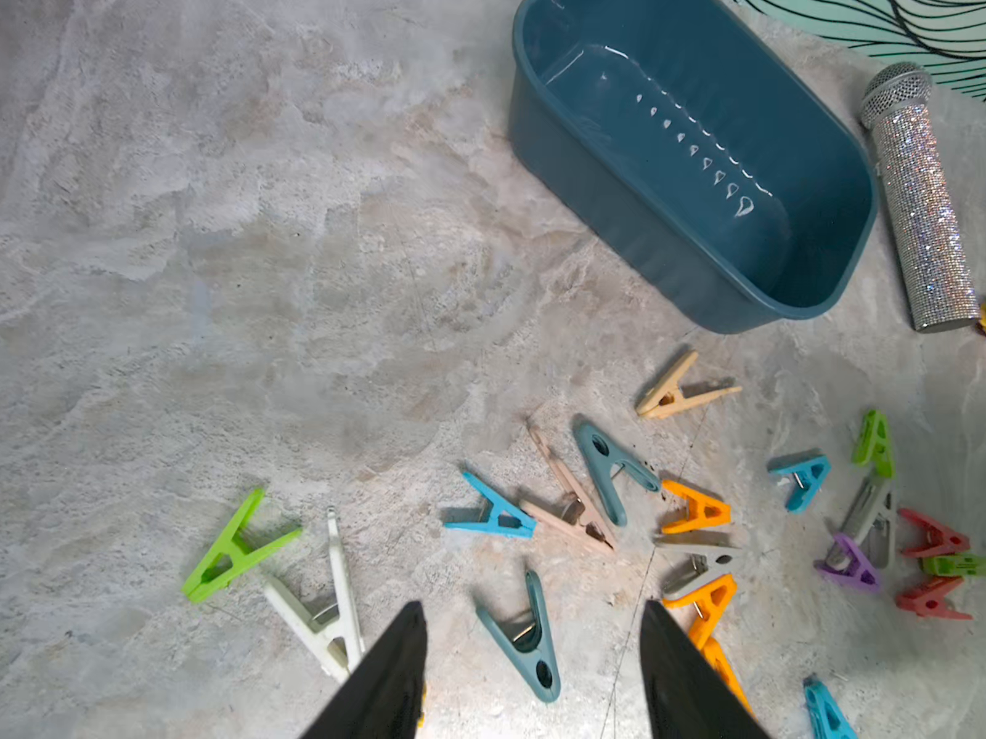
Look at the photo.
Input: The beige clothespin at (666, 401): left or right of the hand?
Output: Right.
Input: sideways + vertical offset from gripper axis to the dark teal storage box at (670, 129)
Output: 10.7 cm right / 10.2 cm up.
Input: fingertips to the beige clothespin at (666, 401), forward component along the gripper's axis only?
Output: About 16.6 cm.
Input: Estimate the left/right move needed to align the gripper with the green clothespin at (210, 578).
Output: 14.6 cm left.
Input: How far must the end effector move forward until its tips are level with the dark teal storage box at (670, 129)?
Output: About 30.6 cm.
